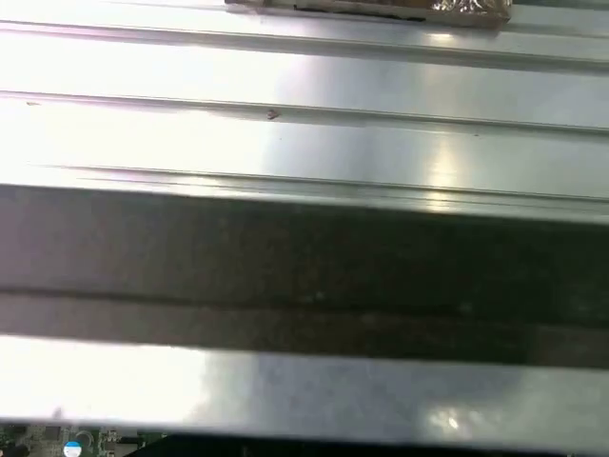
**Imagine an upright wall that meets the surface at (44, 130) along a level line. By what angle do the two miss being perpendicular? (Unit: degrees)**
roughly 0°

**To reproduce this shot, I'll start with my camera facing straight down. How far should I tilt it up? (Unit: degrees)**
roughly 1°

